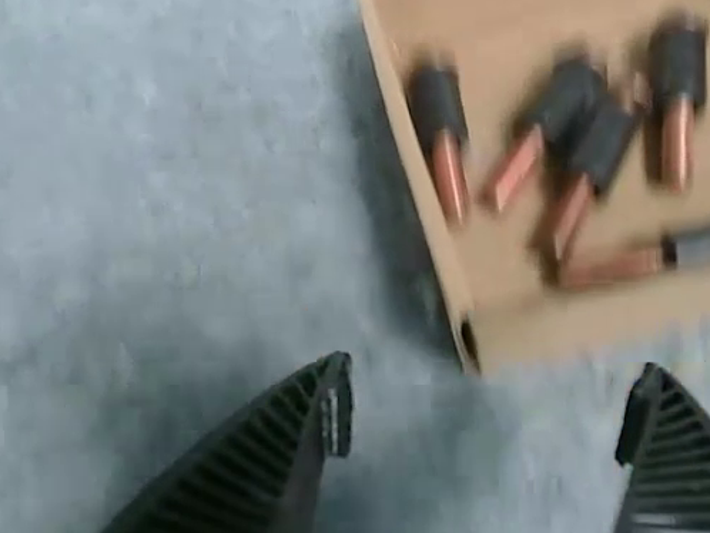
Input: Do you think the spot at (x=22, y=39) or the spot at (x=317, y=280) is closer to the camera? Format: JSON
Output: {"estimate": "spot at (x=317, y=280)"}
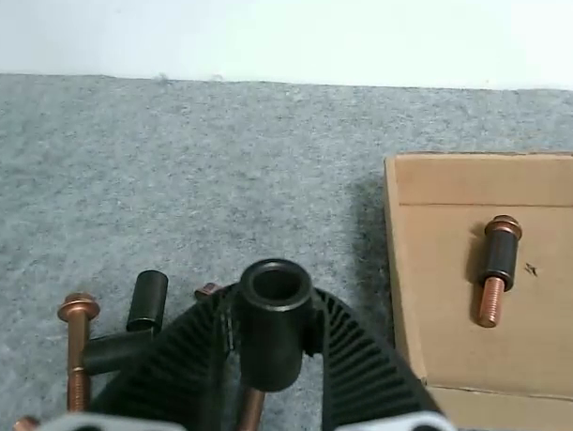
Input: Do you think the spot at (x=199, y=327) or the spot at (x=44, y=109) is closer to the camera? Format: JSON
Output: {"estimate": "spot at (x=199, y=327)"}
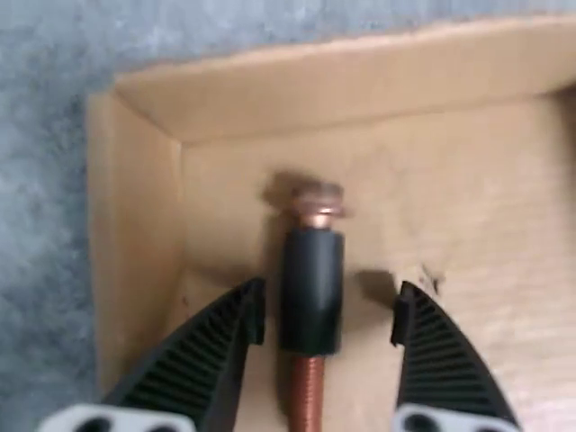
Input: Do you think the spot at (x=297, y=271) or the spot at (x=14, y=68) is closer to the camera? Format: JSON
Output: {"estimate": "spot at (x=297, y=271)"}
